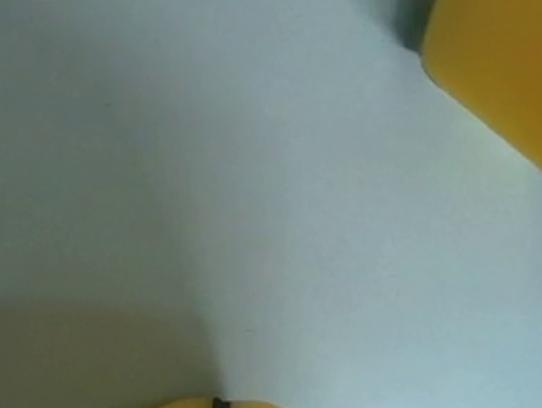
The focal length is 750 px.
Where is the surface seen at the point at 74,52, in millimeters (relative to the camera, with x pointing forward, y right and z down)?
(75, -20, -16)

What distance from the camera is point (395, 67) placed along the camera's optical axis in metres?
0.103

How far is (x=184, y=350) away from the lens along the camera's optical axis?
0.301 feet

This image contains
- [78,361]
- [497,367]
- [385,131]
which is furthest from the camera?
[497,367]

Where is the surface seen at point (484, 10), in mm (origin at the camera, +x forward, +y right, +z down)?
(85, 24, -22)

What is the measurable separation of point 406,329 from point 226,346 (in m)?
0.033

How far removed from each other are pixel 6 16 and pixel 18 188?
1.7 cm

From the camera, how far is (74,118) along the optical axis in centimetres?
7.7

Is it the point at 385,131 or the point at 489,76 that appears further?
the point at 385,131

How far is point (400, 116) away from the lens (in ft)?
0.346

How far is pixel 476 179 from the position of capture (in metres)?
0.118

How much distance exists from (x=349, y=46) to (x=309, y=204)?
0.069 feet

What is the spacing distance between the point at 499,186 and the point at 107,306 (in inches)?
2.68

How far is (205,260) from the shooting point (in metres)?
0.091

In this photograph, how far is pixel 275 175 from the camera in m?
0.094

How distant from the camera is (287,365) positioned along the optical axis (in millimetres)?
102

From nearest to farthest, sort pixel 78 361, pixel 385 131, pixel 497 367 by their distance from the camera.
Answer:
pixel 78 361 < pixel 385 131 < pixel 497 367

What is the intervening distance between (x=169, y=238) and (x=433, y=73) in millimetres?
37

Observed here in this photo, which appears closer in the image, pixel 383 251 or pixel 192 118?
pixel 192 118

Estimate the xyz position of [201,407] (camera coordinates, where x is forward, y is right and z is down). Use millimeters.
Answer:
(88, -8, 24)

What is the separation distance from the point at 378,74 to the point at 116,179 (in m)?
0.040

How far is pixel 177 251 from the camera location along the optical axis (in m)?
0.088
